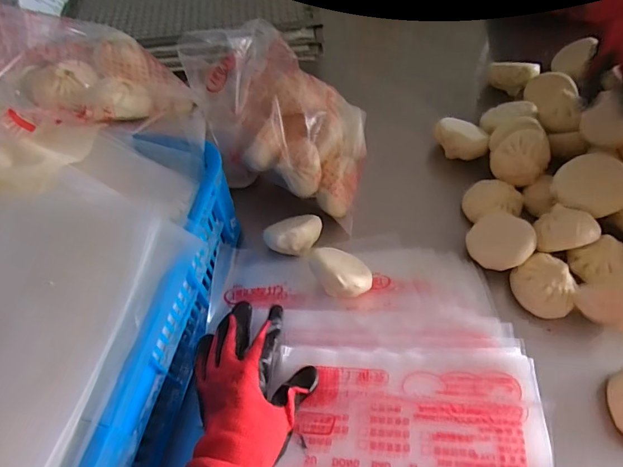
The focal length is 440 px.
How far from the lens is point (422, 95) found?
1.938m

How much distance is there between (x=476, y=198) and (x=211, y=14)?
501mm

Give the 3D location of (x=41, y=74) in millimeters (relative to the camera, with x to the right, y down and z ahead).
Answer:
(-344, -203, 558)

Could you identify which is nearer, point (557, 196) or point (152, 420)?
point (152, 420)

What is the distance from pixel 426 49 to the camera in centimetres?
184.5

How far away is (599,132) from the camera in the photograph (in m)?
0.585

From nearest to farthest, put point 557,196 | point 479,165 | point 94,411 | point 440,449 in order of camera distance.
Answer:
1. point 94,411
2. point 440,449
3. point 557,196
4. point 479,165

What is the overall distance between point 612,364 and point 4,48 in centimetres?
74.1

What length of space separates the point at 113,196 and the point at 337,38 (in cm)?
167.8

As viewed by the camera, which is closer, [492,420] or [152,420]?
[492,420]

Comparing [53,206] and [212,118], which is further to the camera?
[212,118]

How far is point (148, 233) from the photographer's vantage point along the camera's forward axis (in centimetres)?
41.0

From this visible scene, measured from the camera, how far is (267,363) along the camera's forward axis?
424 millimetres

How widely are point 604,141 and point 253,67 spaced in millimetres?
472

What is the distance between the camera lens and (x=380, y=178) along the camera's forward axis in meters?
2.120

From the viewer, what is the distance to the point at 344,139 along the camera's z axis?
0.576 m

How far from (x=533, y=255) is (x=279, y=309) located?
1.016 feet

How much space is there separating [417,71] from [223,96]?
1576 millimetres

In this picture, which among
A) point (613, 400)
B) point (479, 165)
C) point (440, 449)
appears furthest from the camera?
point (479, 165)

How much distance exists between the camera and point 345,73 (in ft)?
6.497

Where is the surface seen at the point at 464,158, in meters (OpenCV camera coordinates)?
(0.224, -0.110, 0.642)

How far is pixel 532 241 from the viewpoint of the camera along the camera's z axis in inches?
20.30

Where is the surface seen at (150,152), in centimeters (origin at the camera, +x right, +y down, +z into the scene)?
(-19.6, -9.9, 53.2)
